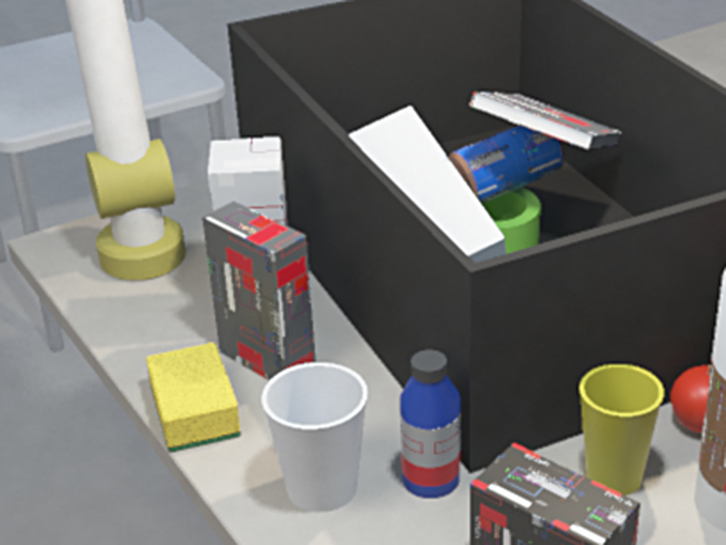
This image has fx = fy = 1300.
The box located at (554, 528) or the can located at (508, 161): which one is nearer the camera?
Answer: The box.
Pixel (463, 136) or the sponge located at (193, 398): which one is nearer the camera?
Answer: The sponge located at (193, 398).
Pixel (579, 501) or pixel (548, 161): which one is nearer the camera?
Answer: Pixel (579, 501).
